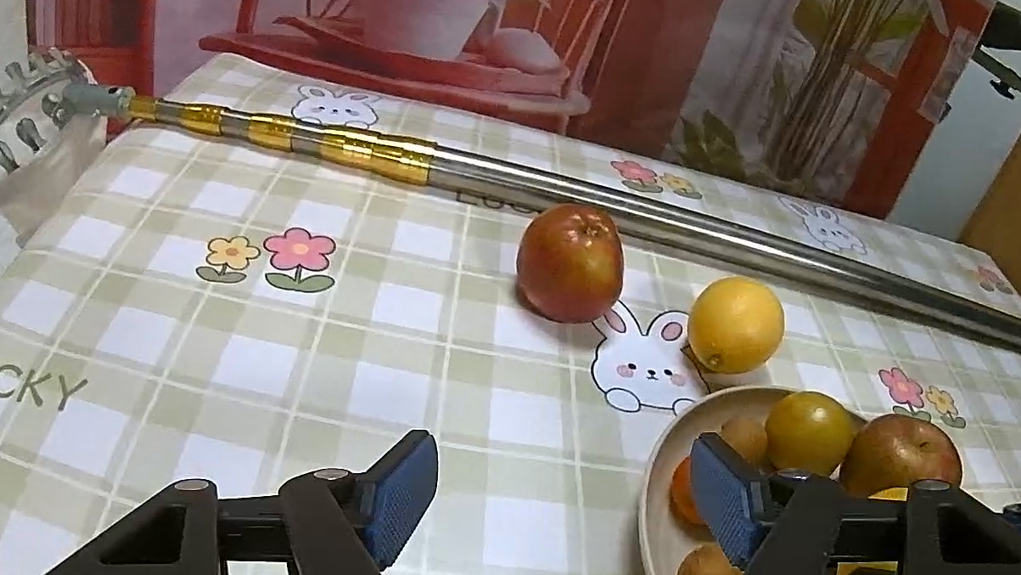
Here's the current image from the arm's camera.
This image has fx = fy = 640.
Seen from the camera, the lemon at column 734, row 316 lies at a depth of 13.3 inches.
For the large red-brown apple at column 569, row 259, the width is 2.3 inches.
The straight-line distance between the lemon at column 734, row 316 and the large red-brown apple at column 569, row 259 is 3.7 inches.
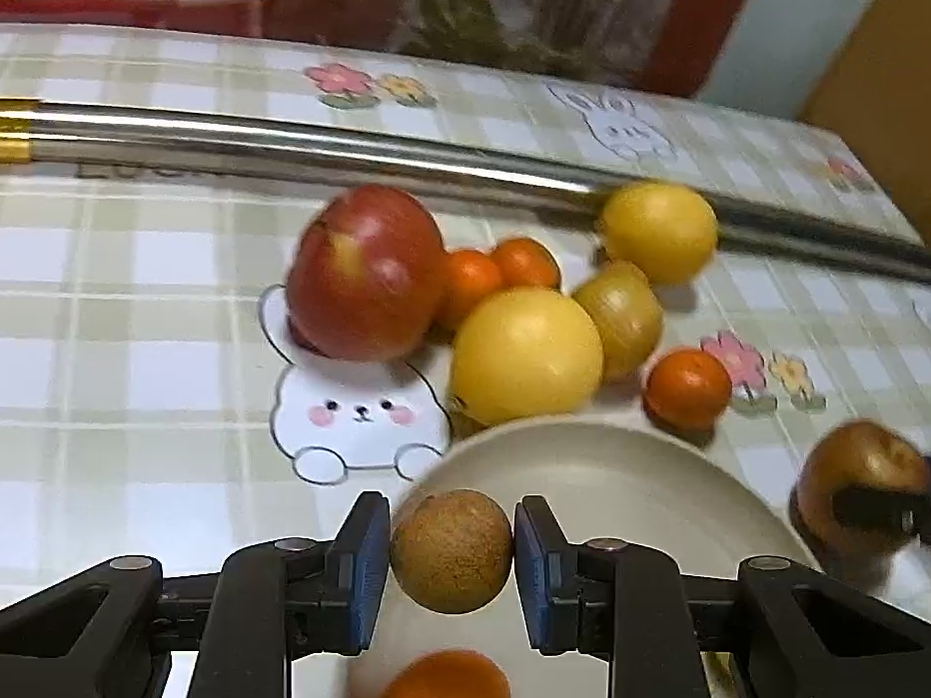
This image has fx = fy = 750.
Seen from the camera, the yellow fruit at column 529, row 351 lies at a depth of 10.6 inches.
For the yellow fruit at column 529, row 351, the width is 2.3 inches.
The straight-line distance between the small round brown fruit at column 452, row 541 and the yellow fruit at column 529, row 351 is 5.4 inches.
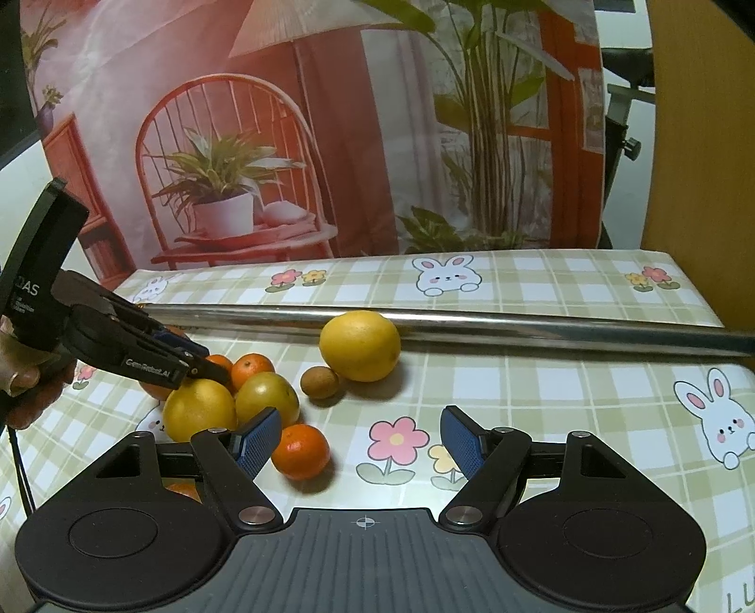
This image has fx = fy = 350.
Seen from the camera, the lemon at column 360, row 343 lies at a depth of 9.6 inches.
For the lemon at column 360, row 343, the width is 2.4 inches.
The straight-line distance between the long steel tube at column 428, row 326 and the lemon at column 360, row 343 is 2.6 inches.
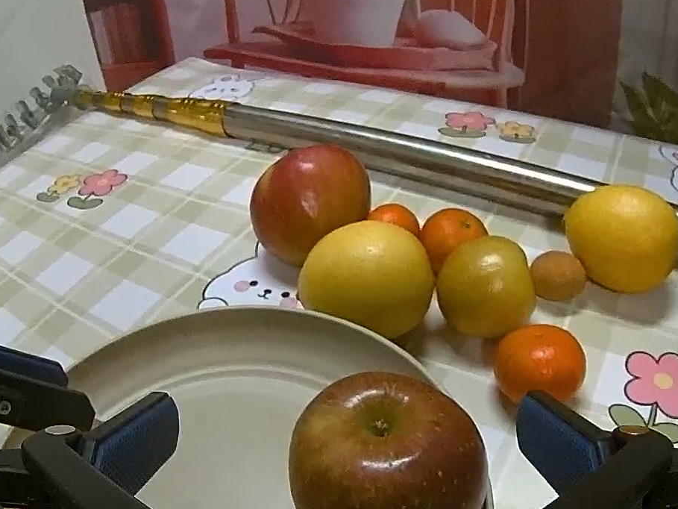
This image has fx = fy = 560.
Seen from the camera, the lemon at column 367, row 275 lies at a depth of 9.3 inches.
The straight-line distance between the red apple at column 388, row 460 and the lemon at column 367, row 275 is 4.1 inches.
